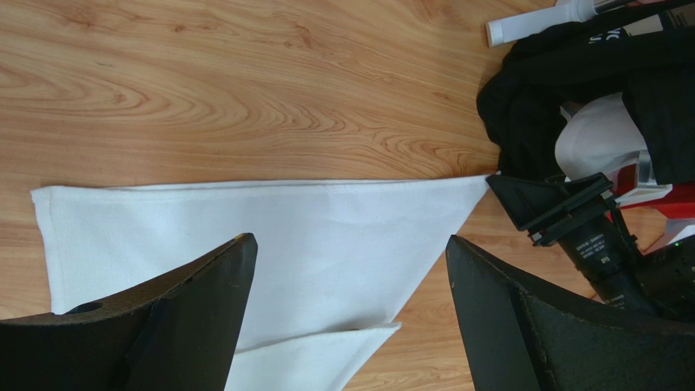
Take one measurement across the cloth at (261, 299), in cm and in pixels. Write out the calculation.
True size ≈ 19.2 cm
Edges: (259, 181), (263, 367)
Size in the image = sqrt((263 - 259)^2 + (367 - 181)^2) = 186 px
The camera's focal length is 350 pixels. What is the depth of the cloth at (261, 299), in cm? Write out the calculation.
Depth = focal length * true size / size in the image = 350 * 19.2 / 186 = 36.1 cm
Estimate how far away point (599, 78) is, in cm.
36.5
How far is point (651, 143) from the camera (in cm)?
30.6
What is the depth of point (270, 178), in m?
0.35
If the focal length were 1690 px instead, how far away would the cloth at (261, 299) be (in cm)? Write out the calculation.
Depth = focal length * true size / size in the image = 1690 * 19.2 / 186 = 174.5 cm
